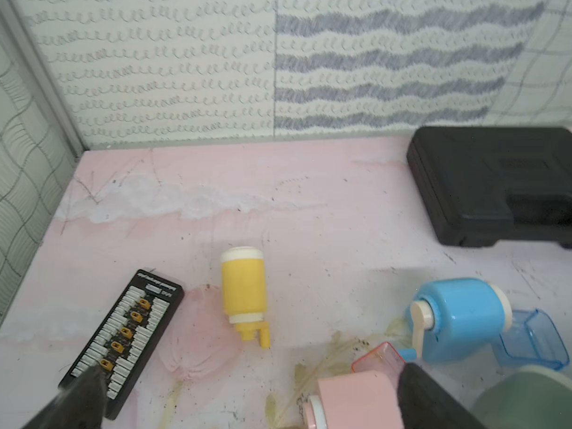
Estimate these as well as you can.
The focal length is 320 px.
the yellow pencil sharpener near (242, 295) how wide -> 4.5 cm
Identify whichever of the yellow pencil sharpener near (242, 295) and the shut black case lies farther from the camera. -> The shut black case
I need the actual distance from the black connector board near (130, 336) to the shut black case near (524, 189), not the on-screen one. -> 51.8 cm
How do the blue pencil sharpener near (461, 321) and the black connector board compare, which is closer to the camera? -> The blue pencil sharpener
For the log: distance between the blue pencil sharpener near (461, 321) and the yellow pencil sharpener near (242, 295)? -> 20.5 cm
